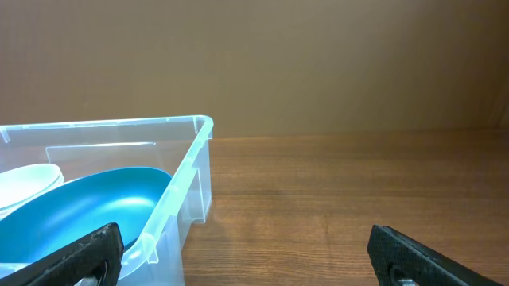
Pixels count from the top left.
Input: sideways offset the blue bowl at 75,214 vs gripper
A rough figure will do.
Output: Left by 10 in
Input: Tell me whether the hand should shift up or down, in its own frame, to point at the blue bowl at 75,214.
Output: Down
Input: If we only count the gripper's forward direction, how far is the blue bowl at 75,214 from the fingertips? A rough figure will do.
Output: 8 in
